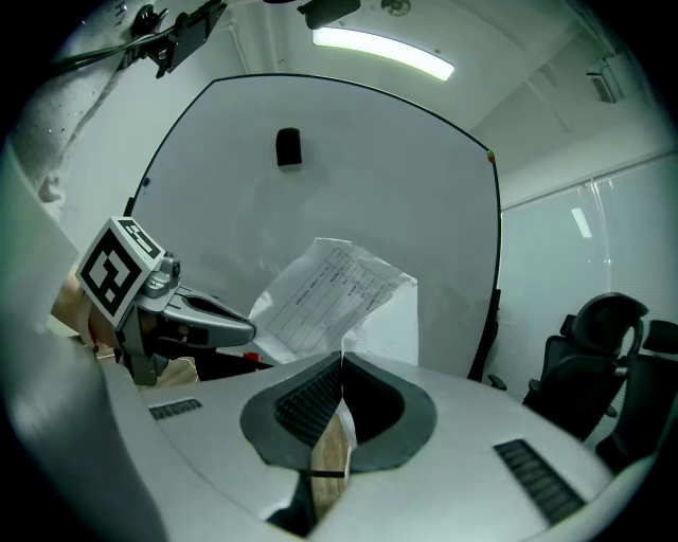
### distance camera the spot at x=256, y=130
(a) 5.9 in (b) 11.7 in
b

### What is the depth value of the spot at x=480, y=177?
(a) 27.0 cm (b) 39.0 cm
b

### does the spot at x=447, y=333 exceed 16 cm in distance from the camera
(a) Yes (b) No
a

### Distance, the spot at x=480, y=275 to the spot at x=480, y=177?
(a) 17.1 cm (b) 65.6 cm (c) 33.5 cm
c

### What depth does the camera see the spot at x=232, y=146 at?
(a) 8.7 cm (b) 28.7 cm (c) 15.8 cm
b

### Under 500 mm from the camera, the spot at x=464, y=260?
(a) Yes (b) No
a

